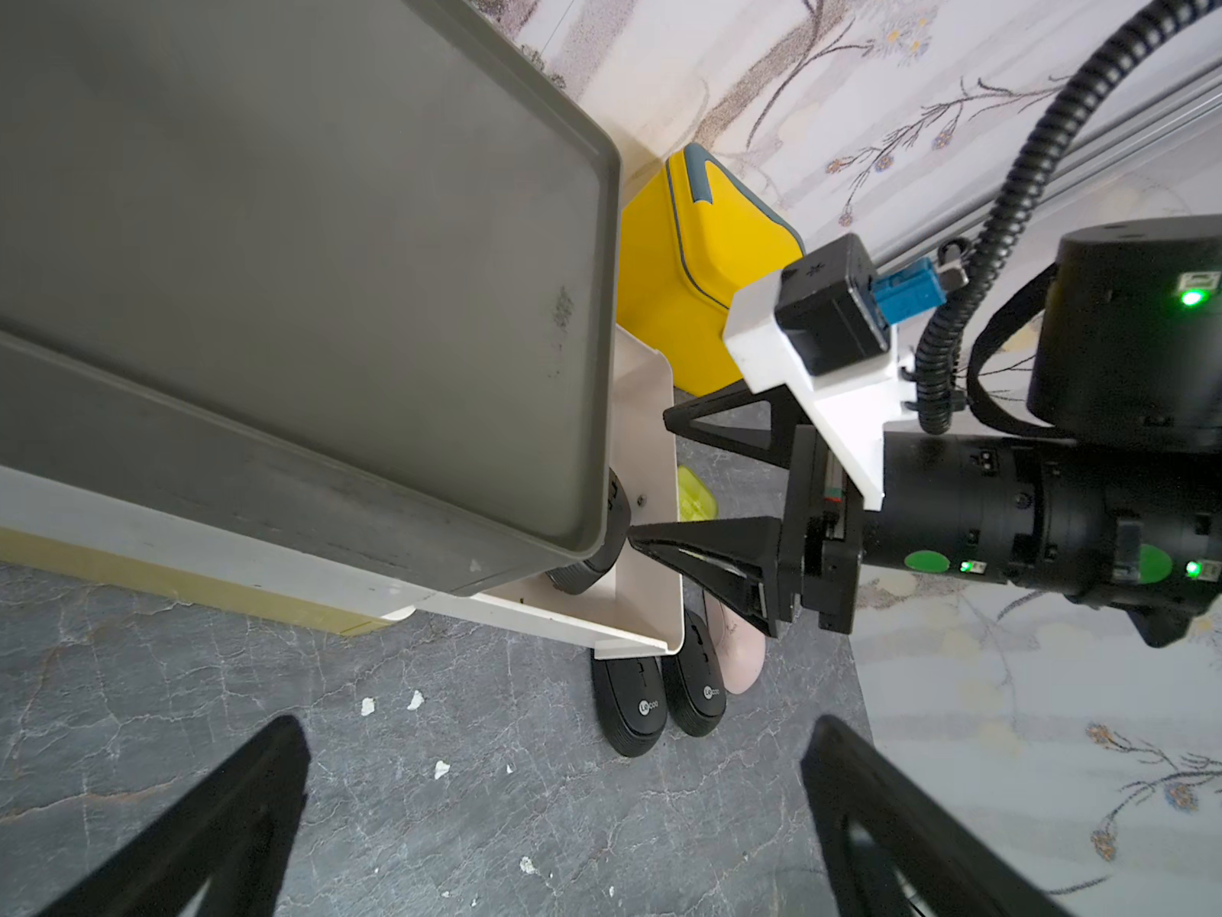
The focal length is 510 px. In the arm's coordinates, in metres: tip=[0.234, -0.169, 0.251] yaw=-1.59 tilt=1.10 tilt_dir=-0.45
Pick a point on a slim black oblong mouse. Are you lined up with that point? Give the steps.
Slim black oblong mouse: pixel (627, 679)
Going straight down, the gripper lands at: (453, 740)
Gap right in the picture ≈ 0.248 m
Gap up in the picture ≈ 0.035 m
Picture right, in the arm's axes = (cos(yaw), sin(yaw)) = (cos(-1.59), sin(-1.59)) = (-0.019, -1.000)
Picture up, in the arm's axes = (-sin(yaw), cos(yaw)) = (1.000, -0.019)
Move = gap right × picture right + gap up × picture up = 0.248 × (-0.019, -1.000) + 0.035 × (1.000, -0.019) = (0.030, -0.249) m
Target = tip + move = (0.234, -0.169) + (0.030, -0.249) = (0.264, -0.418) m
Distance to move = √(0.030² + (-0.249)²) = 0.251 m
Lined up (within 0.02 m)? 0.251 ≥ 0.02, so no
